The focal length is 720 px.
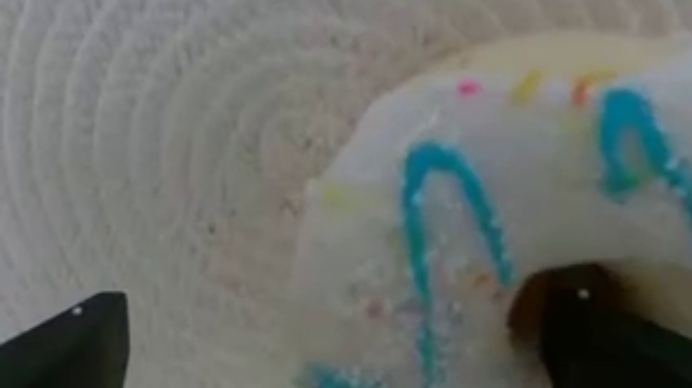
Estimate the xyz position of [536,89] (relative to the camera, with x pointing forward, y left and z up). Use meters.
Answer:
(0.093, -0.024, 0.013)

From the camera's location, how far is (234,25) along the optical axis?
11.6 centimetres

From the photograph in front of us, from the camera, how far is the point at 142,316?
135mm

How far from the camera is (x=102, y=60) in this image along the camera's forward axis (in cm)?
11.9

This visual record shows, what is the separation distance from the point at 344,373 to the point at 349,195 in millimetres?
27

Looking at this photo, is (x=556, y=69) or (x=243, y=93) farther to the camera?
(x=243, y=93)

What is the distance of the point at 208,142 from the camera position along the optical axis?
12.3cm

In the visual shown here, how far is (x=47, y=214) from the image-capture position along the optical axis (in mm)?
129

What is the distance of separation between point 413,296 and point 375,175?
0.057ft

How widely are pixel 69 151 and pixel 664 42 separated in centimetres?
9.9

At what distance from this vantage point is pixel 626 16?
0.373 feet

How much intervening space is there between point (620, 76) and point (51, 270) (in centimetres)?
10.3

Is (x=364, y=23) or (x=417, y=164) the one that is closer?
(x=417, y=164)

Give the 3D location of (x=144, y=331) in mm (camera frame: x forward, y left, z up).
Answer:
(136, 40, -27)

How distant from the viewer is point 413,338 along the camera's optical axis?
0.333ft

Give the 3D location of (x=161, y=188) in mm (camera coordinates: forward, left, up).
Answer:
(126, 33, 1)

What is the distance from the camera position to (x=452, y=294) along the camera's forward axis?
9.9 cm

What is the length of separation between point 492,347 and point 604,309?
1.6cm

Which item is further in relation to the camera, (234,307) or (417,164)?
(234,307)

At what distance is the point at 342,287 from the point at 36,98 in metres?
0.065

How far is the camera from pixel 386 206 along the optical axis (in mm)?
97
